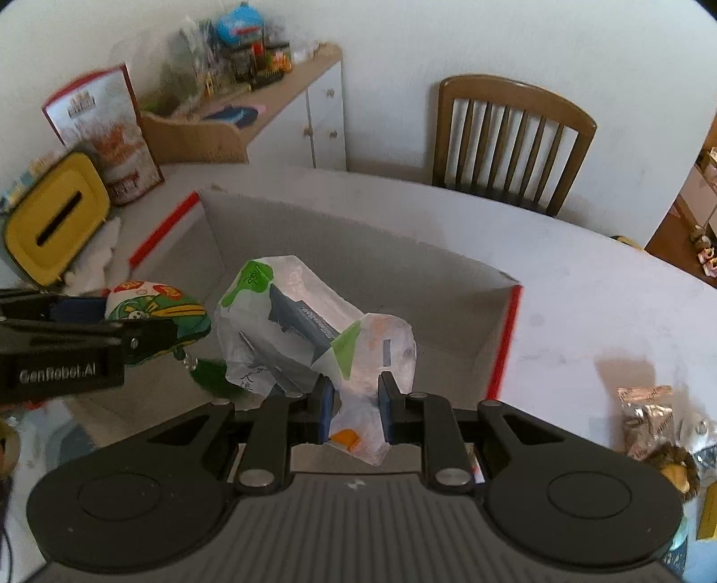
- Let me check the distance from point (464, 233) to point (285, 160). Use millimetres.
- 436 millimetres
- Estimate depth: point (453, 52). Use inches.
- 28.3 inches
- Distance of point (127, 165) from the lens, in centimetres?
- 39.1 centimetres
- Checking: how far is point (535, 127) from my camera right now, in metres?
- 0.760 metres
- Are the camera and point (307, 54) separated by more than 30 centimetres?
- yes
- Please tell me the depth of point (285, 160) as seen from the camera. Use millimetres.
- 642 millimetres
